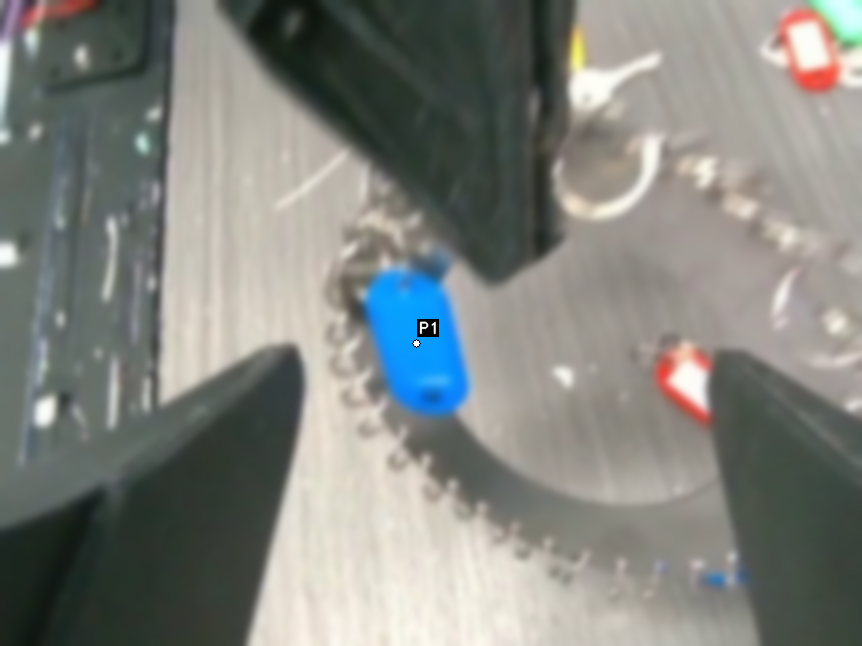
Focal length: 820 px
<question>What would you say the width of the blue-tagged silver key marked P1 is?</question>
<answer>2.1 cm</answer>
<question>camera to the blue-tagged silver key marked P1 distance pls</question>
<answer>20.4 cm</answer>
